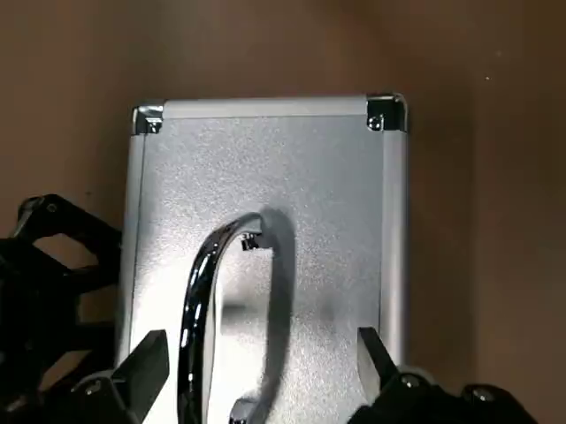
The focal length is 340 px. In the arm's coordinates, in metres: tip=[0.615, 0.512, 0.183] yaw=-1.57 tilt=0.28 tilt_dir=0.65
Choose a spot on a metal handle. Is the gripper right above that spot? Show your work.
Metal handle: at (203, 309)
Where the gripper would land: (273, 324)
Gap right in the picture ≈ -0.018 m
Gap up in the picture ≈ 0.015 m
Picture right, in the arm's axes = (cos(yaw), sin(yaw)) = (cos(-1.57), sin(-1.57)) = (0.001, -1.000)
Picture up, in the arm's axes = (-sin(yaw), cos(yaw)) = (1.000, 0.001)
Move = gap right * picture right + gap up * picture up = -0.018 * (0.001, -1.000) + 0.015 * (1.000, 0.001) = (0.015, 0.018) m
Goal = tip + move = (0.615, 0.512) + (0.015, 0.018) = (0.630, 0.530) m
Distance to move = sqrt(0.015^2 + 0.018^2) = 0.023 m
Lined up (within 0.02 m)? 0.023 >= 0.02, so no
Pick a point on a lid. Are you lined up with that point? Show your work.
Lid: at (266, 248)
Where the gripper would land: (273, 324)
Gap right in the picture ≈ -0.004 m
Gap up in the picture ≈ 0.039 m
Picture right, in the arm's axes = (cos(yaw), sin(yaw)) = (cos(-1.57), sin(-1.57)) = (0.001, -1.000)
Picture up, in the arm's axes = (-sin(yaw), cos(yaw)) = (1.000, 0.001)
Move = gap right * picture right + gap up * picture up = -0.004 * (0.001, -1.000) + 0.039 * (1.000, 0.001) = (0.039, 0.004) m
Goal = tip + move = (0.615, 0.512) + (0.039, 0.004) = (0.654, 0.516) m
Distance to move = sqrt(0.039^2 + 0.004^2) = 0.039 m
Lined up (within 0.02 m)? 0.039 >= 0.02, so no
